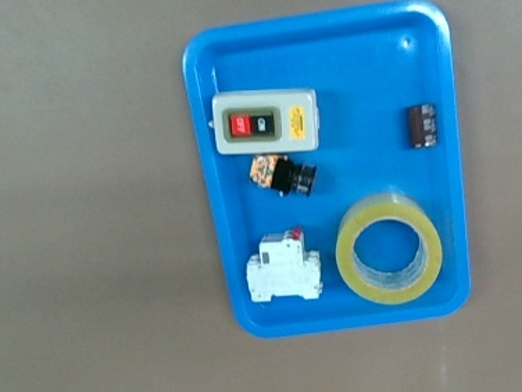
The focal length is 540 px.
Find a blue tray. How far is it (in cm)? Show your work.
Position in the image: (360, 63)
Opposite edges: (311, 15), (352, 327)
Apparent size = sqrt((352 - 311)^2 + (327 - 15)^2) = 315 px
Real size ≈ 33.4 cm
Depth = focal length * real size / apparent size = 540 * 33.4 / 315 = 57.3 cm
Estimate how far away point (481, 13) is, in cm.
53.7
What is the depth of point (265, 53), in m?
0.551
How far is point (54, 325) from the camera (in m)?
0.641
